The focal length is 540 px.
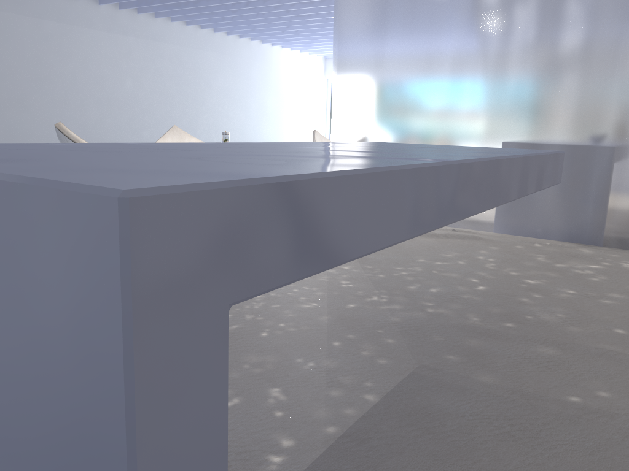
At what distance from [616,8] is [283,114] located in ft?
34.6

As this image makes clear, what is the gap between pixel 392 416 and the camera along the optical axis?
0.73m

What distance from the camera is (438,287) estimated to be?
4.33 ft

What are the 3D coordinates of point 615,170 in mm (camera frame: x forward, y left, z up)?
(2029, -1123, 244)

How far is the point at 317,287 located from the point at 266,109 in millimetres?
10804

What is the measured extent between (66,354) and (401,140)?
228 cm

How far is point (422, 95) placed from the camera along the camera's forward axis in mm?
2352

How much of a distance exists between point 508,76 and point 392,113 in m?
0.52

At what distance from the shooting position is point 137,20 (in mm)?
8630

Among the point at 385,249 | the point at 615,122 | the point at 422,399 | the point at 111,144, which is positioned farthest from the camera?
the point at 615,122

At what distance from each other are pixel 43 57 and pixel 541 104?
24.0ft

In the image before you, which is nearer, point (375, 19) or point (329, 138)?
point (375, 19)

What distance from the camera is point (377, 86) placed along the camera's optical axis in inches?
97.7

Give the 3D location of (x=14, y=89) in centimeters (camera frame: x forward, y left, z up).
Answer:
(719, 396, 193)

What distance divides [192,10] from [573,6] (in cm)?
751

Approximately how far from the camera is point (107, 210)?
0.22 m

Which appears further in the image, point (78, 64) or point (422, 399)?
point (78, 64)

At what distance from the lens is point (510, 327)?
42.4 inches

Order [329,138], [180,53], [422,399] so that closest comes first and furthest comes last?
[422,399]
[180,53]
[329,138]

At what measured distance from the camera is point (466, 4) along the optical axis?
2.20 meters

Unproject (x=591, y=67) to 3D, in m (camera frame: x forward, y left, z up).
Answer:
(2.01, -1.03, 0.62)

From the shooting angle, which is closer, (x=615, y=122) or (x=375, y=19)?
(x=615, y=122)

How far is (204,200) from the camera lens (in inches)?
10.0
